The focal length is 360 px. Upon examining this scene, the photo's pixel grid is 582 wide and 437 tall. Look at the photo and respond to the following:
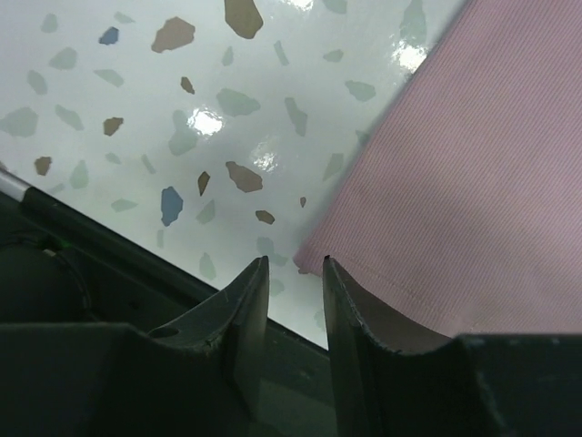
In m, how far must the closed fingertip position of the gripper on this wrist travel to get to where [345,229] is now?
0.043

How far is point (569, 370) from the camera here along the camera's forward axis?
31 millimetres

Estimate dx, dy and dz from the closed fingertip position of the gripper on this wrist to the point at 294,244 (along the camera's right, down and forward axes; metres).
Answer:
(-0.001, -0.007, 0.038)

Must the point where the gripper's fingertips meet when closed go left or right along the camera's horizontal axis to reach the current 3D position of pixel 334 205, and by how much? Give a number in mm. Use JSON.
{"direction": "right", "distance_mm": 19}

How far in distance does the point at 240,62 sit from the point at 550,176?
0.496ft

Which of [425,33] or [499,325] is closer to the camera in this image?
[425,33]

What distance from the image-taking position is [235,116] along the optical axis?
6.75 inches

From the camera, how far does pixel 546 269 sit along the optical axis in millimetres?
174

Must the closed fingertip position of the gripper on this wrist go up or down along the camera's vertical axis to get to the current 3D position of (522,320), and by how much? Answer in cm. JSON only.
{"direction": "down", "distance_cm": 3.2}

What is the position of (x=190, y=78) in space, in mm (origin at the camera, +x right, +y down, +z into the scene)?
(-51, -69, 169)

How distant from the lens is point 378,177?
6.75 inches

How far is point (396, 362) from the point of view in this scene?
1.71 inches

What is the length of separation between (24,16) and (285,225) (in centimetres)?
16.0

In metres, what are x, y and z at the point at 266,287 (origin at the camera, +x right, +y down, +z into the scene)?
(-0.012, 0.024, 0.134)

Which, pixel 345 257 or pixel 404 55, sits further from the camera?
pixel 345 257

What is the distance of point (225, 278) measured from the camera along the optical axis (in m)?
0.198

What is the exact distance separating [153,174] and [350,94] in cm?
10.7

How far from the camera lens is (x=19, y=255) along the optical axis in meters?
0.176

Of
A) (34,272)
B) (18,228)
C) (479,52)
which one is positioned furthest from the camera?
(18,228)

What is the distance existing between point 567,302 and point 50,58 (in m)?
0.285

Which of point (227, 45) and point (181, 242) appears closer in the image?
point (227, 45)

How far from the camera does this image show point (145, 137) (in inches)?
7.09

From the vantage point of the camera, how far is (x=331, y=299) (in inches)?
4.78

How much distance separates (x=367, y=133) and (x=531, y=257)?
101mm

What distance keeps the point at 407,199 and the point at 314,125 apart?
2.26 inches

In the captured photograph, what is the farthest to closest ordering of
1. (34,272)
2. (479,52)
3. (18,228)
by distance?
1. (18,228)
2. (34,272)
3. (479,52)

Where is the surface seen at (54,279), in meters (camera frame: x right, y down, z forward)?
(-0.124, 0.028, 0.179)
